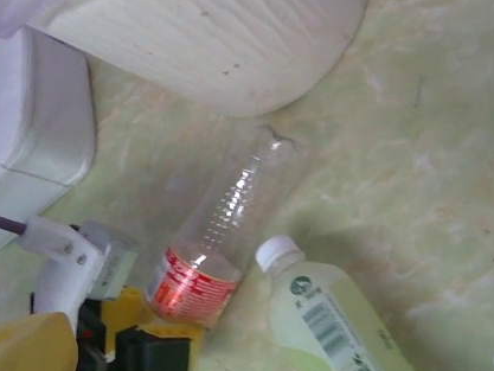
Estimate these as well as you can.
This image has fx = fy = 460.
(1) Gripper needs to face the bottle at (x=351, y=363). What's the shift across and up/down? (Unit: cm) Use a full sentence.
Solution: Move 2.9 cm to the right and 13.9 cm down to align with the bottle at (x=351, y=363).
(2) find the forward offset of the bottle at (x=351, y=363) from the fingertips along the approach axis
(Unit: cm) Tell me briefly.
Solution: Around 11.0 cm to go.
